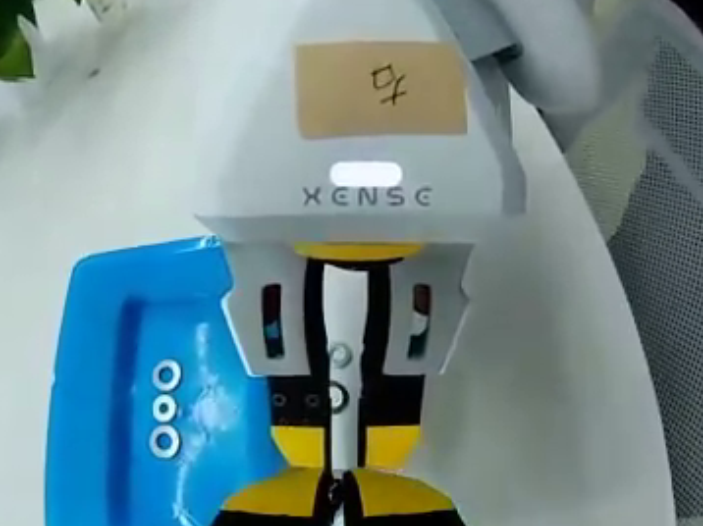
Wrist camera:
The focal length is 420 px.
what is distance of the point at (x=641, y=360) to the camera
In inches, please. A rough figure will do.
Approximately 9 inches
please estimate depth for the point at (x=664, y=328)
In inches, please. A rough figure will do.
Approximately 10 inches
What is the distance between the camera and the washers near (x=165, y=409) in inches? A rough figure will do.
Approximately 8 inches
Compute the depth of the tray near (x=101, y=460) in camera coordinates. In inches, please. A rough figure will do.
Approximately 7 inches
